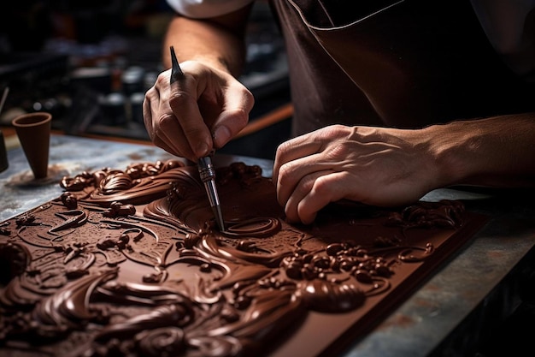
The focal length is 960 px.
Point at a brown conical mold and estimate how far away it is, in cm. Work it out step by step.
Pixel: (35, 139)
Endpoints: (31, 113), (41, 178)
Apparent size = sqrt((41 - 31)**2 + (178 - 113)**2) = 66 px
Real size ~ 7.0 cm
Depth = focal length * real size / apparent size = 960 * 7.0 / 66 = 101.8 cm
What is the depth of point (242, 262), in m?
0.780
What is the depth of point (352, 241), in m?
0.805
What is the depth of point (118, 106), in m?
1.468
